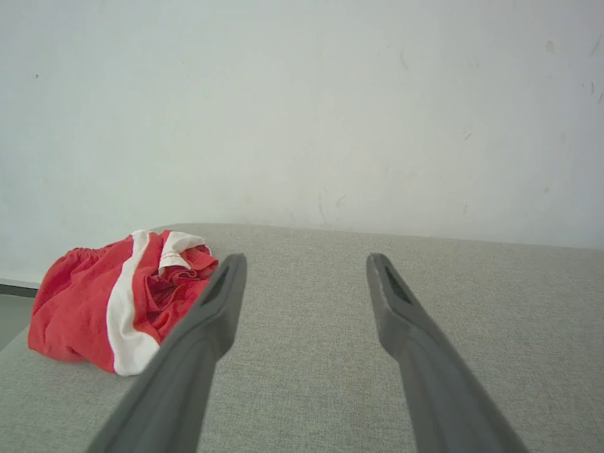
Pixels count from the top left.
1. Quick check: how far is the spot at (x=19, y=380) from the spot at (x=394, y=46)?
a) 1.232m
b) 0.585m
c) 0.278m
b) 0.585m
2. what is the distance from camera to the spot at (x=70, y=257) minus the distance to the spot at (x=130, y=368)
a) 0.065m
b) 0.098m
b) 0.098m
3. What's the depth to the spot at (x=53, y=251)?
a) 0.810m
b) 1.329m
a) 0.810m
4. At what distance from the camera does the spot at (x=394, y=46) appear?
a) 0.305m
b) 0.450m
b) 0.450m
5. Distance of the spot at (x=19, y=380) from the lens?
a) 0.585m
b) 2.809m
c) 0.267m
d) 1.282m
c) 0.267m
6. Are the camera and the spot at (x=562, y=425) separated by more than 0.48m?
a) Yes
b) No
b) No
